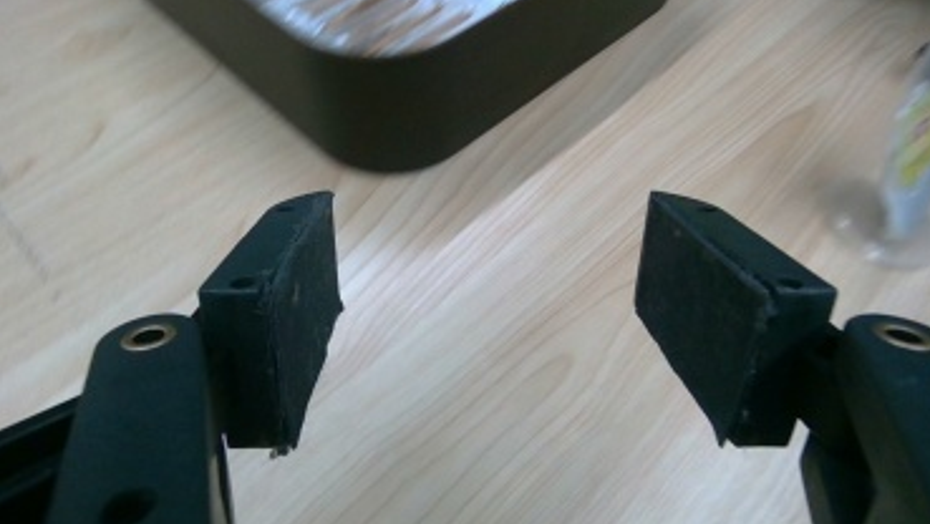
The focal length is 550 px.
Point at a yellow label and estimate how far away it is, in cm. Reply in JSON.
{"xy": [923, 119], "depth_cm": 19.5}
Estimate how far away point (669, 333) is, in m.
0.10
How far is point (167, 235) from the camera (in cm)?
22.4
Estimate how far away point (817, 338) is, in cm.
7.4
